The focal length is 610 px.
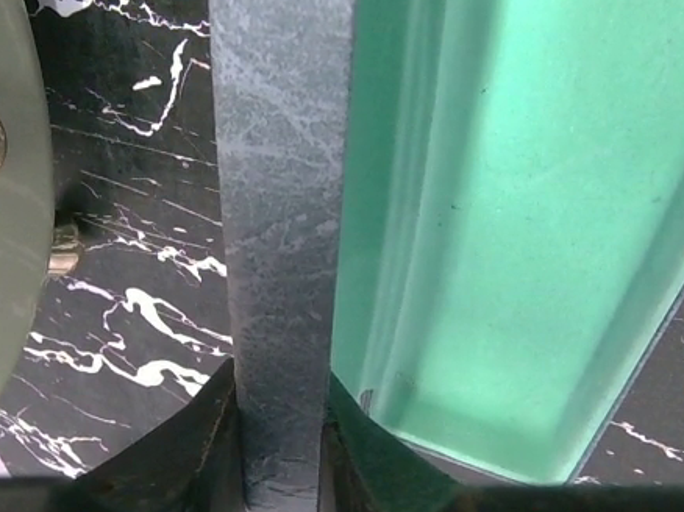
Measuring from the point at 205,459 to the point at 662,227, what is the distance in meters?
0.12

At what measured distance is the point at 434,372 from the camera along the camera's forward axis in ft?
0.66

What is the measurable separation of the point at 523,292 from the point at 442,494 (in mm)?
107

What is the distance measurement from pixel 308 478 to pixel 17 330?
12.2cm

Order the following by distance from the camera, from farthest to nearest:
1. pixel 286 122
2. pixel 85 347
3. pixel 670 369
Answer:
pixel 85 347 > pixel 670 369 > pixel 286 122

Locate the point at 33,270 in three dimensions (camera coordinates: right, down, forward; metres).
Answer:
(-0.097, 0.004, 0.185)

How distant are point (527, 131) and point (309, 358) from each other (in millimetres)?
83

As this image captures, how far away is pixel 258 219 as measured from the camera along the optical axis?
8.0 cm

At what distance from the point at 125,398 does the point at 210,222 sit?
14.2 cm

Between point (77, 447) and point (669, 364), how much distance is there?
32.7cm

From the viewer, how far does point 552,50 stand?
0.14 m

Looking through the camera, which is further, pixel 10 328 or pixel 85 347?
pixel 85 347

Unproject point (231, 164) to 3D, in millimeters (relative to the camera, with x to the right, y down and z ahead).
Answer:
(-14, -11, 76)

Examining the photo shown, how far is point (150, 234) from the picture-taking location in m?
0.22

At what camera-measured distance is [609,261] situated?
15.7cm

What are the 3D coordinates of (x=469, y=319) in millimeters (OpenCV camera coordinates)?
(37, 19, 184)

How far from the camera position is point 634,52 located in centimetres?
13.0

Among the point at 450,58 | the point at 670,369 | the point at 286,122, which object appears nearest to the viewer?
the point at 286,122

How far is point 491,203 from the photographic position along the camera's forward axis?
0.16m

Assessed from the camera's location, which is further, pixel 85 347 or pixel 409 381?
pixel 85 347

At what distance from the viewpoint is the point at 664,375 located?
0.567 feet

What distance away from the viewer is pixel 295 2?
0.06 meters
